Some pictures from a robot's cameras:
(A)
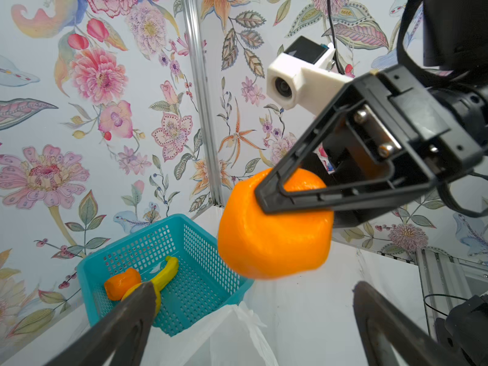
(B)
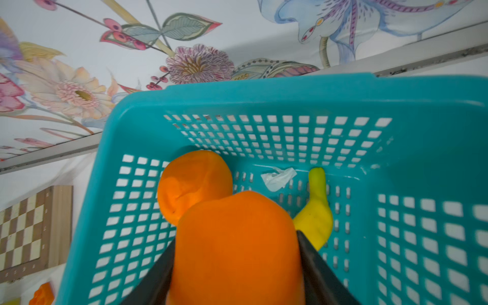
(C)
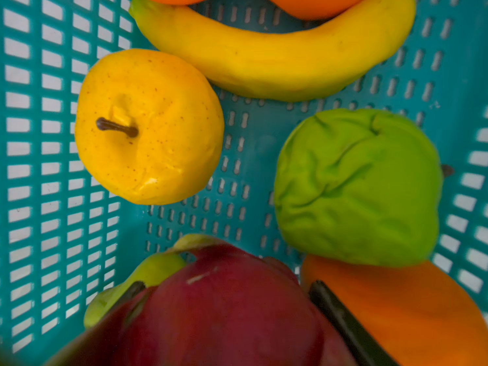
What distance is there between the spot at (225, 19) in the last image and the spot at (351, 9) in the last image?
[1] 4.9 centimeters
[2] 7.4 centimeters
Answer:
[2]
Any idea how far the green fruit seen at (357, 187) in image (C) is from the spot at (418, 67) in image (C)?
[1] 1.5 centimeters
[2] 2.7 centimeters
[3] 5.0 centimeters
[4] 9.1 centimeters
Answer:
[4]
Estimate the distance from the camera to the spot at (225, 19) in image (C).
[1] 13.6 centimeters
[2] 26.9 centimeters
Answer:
[1]
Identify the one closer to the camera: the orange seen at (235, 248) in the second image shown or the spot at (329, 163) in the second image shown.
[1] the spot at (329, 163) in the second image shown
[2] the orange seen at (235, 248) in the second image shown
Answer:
[2]
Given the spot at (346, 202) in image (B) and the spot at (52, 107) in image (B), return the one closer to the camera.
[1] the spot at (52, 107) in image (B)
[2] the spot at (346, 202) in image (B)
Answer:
[2]
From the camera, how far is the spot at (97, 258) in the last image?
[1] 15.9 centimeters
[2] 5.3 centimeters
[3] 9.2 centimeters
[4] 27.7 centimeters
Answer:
[1]
